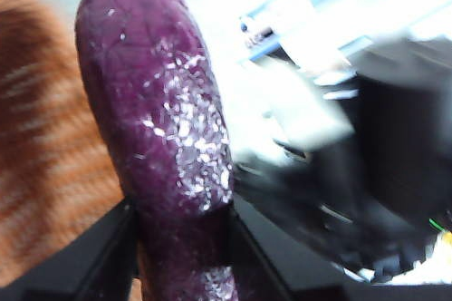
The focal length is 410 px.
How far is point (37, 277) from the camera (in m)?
0.082
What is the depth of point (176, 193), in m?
0.114
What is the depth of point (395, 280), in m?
0.257
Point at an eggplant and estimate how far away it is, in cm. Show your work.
Pixel: (162, 124)
Endpoints: (118, 173), (229, 143)
Apparent size = sqrt((229 - 118)^2 + (173 - 143)^2) = 115 px
Real size ≈ 3.3 cm
Depth = focal length * real size / apparent size = 410 * 3.3 / 115 = 11.8 cm
